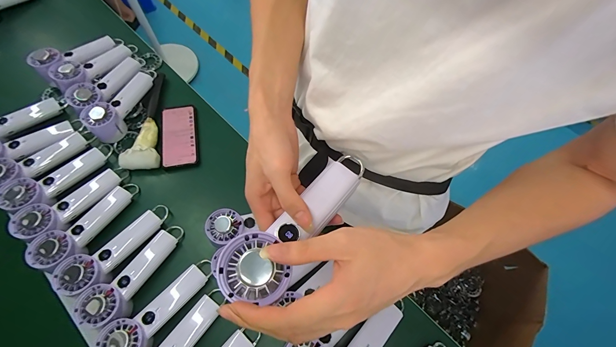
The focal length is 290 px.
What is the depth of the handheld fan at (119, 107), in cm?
64.2
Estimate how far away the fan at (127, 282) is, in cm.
49.6
